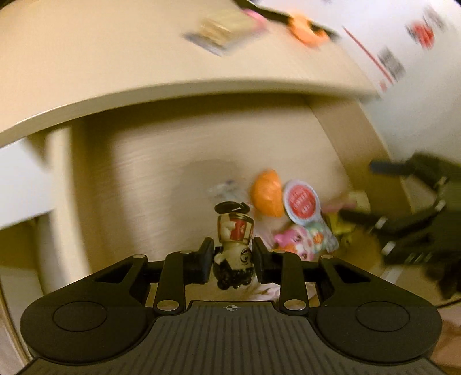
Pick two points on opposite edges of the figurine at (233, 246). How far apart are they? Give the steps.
Actual size ≈ 5.9 cm
Opposite edges: (233, 201), (233, 288)
Size in pixels = 288 - 201 = 87 px
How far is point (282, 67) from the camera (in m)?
0.188
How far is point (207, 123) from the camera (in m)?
0.285
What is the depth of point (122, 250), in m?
0.202
